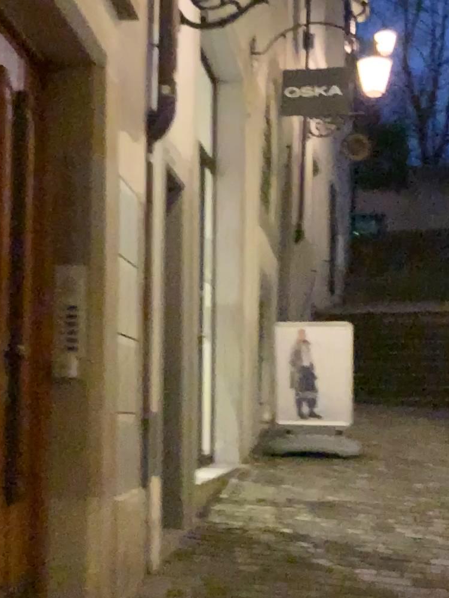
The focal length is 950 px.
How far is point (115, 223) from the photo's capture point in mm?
3761

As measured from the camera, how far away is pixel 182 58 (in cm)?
481

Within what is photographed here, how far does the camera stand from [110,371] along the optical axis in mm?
3700

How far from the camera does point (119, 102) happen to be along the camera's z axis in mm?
3851

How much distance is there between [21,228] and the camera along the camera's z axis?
332 centimetres

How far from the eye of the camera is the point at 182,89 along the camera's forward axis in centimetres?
487
